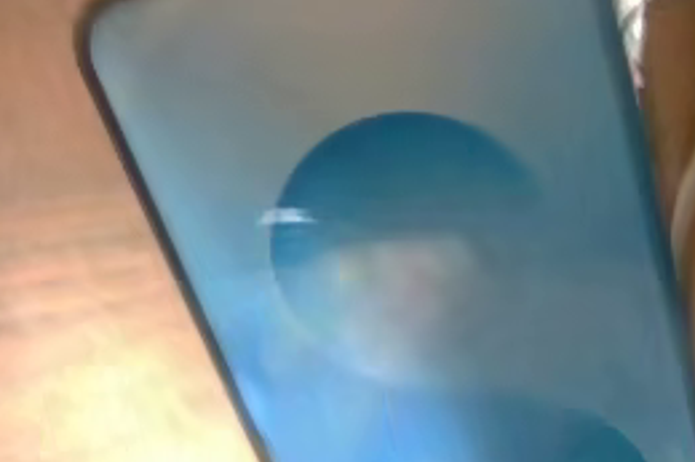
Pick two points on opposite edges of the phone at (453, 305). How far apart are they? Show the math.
True size ≈ 6.9 cm
Edge pixels: (218, 362), (668, 254)
Size in the image = √((668 − 218)² + (362 − 254)²) = 463 px
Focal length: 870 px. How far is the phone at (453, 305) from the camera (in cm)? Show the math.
Depth = focal length × true size / size in the image = 870 × 6.9 / 463 = 13.0 cm
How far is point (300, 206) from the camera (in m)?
0.127
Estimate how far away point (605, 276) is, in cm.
12.6
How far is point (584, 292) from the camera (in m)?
0.127
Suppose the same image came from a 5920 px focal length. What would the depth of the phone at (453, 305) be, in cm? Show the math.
Depth = focal length × true size / size in the image = 5920 × 6.9 / 463 = 88.2 cm
